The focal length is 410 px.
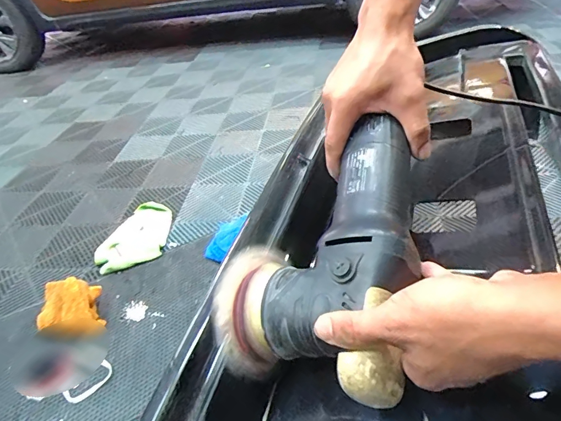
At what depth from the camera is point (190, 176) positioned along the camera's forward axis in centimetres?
140.6

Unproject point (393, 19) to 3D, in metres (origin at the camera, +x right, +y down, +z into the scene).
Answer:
(0.098, -0.165, 0.351)

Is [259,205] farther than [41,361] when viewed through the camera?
No

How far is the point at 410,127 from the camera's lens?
0.358 m

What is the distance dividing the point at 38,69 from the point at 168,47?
0.758 metres

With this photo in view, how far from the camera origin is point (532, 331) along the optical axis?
19.6cm

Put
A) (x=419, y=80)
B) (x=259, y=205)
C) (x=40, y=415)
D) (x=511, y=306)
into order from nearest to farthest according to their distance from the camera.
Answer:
(x=511, y=306) < (x=419, y=80) < (x=259, y=205) < (x=40, y=415)

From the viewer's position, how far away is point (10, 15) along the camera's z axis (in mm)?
2155

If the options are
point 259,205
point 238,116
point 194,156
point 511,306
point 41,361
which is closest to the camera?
point 511,306

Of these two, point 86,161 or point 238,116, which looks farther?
point 238,116

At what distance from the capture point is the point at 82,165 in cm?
152.4

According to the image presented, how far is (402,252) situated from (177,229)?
0.986m

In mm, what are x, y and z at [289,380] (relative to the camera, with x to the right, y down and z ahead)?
(8, 152, 364)

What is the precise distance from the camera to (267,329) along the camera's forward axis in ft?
1.040

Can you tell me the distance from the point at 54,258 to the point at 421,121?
1.143 metres

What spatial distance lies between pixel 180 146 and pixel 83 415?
3.292ft

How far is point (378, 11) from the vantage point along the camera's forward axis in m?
0.359

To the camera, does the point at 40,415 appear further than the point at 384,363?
Yes

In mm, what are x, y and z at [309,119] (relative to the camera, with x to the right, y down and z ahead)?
(44, -137, 611)

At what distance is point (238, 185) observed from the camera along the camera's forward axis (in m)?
1.336

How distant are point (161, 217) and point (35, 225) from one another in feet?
1.344

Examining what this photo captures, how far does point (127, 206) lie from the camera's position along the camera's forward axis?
130.0 cm

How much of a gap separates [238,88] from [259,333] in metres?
1.739
